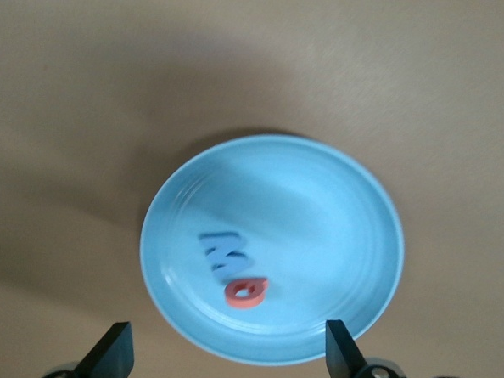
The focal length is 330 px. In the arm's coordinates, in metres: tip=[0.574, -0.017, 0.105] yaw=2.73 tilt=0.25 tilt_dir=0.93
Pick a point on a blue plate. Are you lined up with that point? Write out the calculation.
Blue plate: pixel (282, 210)
Going straight down, the gripper lands at: (243, 234)
Error right in the picture ≈ 0.029 m
Error up in the picture ≈ 0.020 m
Picture right, in the arm's axes = (cos(yaw), sin(yaw)) = (cos(2.73), sin(2.73)) = (-0.916, 0.400)
Picture up, in the arm's axes = (-sin(yaw), cos(yaw)) = (-0.400, -0.916)
Move = error right × picture right + error up × picture up = 0.029 × (-0.916, 0.400) + 0.020 × (-0.400, -0.916) = (-0.035, -0.007) m
Goal = tip + move = (0.574, -0.017) + (-0.035, -0.007) = (0.539, -0.024) m
Distance to move = √((-0.035)² + (-0.007)²) = 0.036 m
Lined up (within 0.02 m)? 0.036 ≥ 0.02, so no
